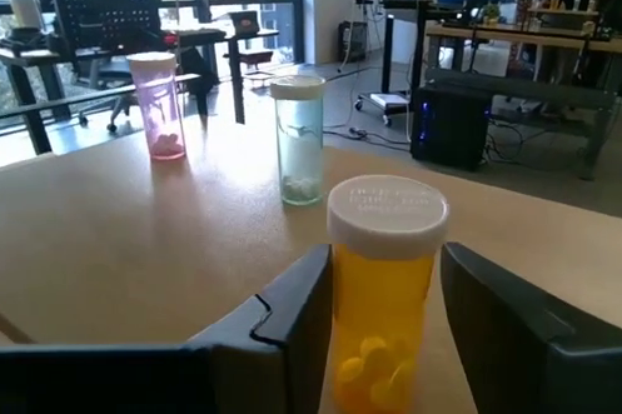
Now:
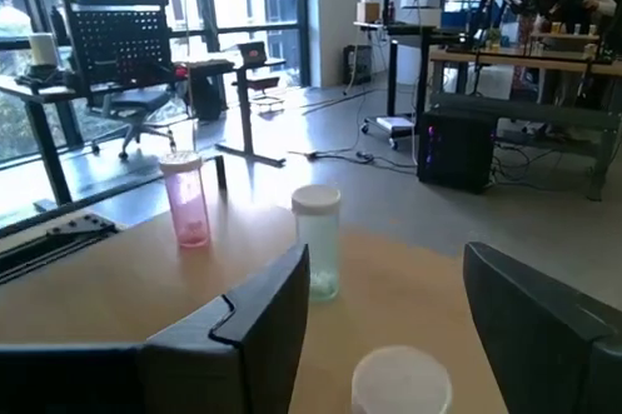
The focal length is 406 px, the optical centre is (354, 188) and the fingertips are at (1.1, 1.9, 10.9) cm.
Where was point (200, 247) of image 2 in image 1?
[174, 159]
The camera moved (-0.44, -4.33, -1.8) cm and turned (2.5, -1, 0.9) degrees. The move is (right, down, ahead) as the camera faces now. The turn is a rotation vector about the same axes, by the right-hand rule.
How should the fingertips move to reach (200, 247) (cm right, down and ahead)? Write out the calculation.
Same point in image 1: (174, 159)
Lens distortion: small
With the camera's turn undone = (174, 159) rotated by (-2.5, 1, -0.9) degrees = (182, 180)
Shift in y = 180 - 247 = -67 px
Pixels from centre = 180 - 188 = -8 px
Depth = (focal length * move down - pixels from centre * move ahead) / shift = (406 * (-4.33) - (-8) * (-1.8)) / (-67) = (-1757.98 - 14.4) / (-67) = -1772.38 / (-67) = 26.5 cm
Right of the camera = (x - centre x) * depth / focal length = (200 - 354) * 26.5 / 406 = -10.1 cm
Down from the camera = (y - centre y) * depth / focal length = (247 - 188) * 26.5 / 406 = 3.9 cm
From the fingertips = (right, down, depth) - fingertips = (-10.1, 3.9, 26.5) - (1.1, 1.9, 10.9) = (-11.2, 2.0, 15.6) cm
Would the fingertips close on that exact spot? no
